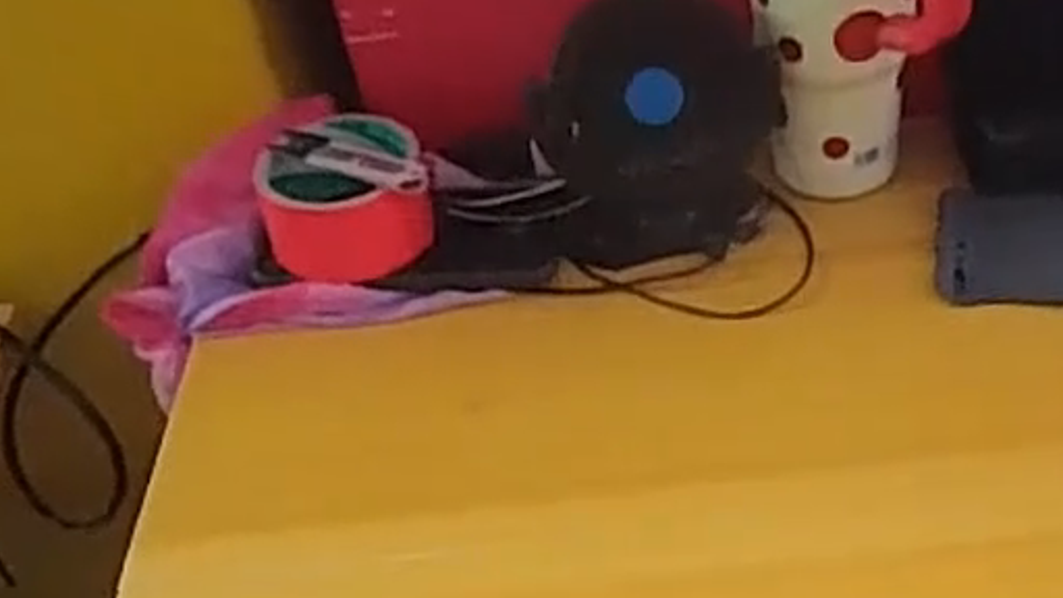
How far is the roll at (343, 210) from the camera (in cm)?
70.9
